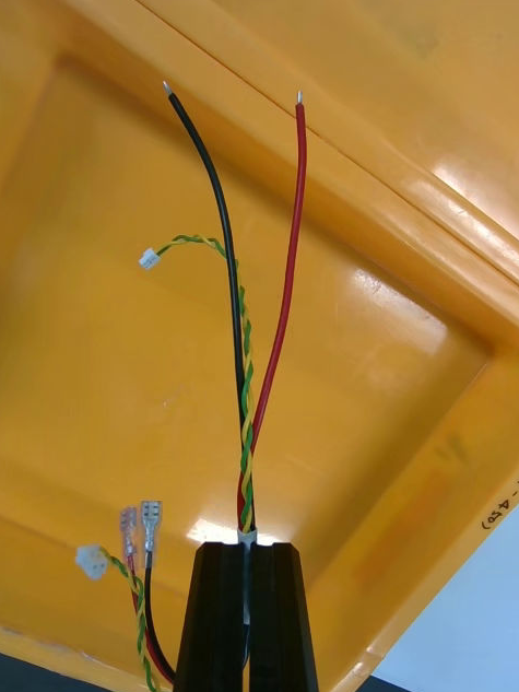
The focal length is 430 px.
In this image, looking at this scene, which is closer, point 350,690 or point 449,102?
point 449,102

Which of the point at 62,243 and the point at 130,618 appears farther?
the point at 130,618

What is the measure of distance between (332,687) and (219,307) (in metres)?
0.241

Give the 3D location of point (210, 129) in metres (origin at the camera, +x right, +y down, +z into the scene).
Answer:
(-0.023, -0.099, 0.196)

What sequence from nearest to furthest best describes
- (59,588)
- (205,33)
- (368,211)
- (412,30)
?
1. (205,33)
2. (368,211)
3. (412,30)
4. (59,588)

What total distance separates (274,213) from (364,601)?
24.7cm

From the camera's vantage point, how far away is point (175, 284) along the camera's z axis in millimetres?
248

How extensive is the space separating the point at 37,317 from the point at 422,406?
0.247 metres

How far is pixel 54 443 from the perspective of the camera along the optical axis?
0.877 ft

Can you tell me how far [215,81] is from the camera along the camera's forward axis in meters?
0.164

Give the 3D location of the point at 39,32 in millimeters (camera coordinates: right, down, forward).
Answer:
(-101, -145, 195)

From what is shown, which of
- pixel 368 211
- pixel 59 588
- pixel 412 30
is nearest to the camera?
pixel 368 211

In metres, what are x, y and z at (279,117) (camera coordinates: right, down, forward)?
(0.008, -0.091, 0.171)

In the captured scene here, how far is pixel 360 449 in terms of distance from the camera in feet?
0.966

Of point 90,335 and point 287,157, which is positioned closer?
point 287,157

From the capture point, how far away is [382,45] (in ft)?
0.736

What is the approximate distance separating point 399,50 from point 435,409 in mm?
213

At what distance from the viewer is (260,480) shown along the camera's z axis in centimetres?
29.3

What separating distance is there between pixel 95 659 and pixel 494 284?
0.289m

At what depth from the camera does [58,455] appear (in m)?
0.270

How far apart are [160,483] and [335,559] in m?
0.143

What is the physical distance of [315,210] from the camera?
0.229 metres

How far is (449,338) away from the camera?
278mm
